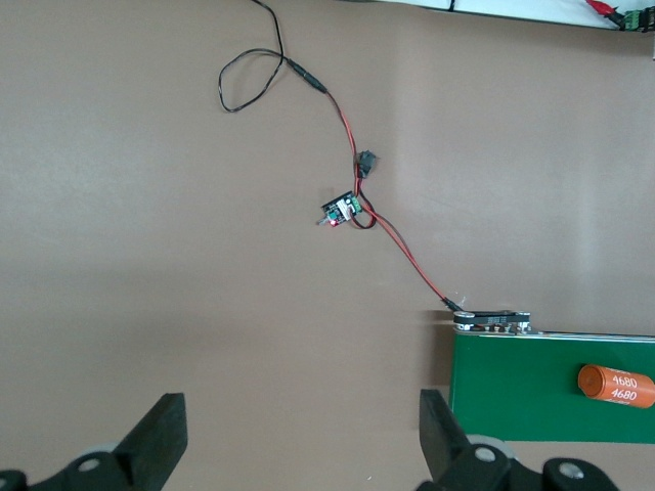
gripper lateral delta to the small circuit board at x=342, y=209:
26 millimeters right
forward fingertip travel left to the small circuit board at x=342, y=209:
418 millimeters
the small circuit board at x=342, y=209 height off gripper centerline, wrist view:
85 millimeters up
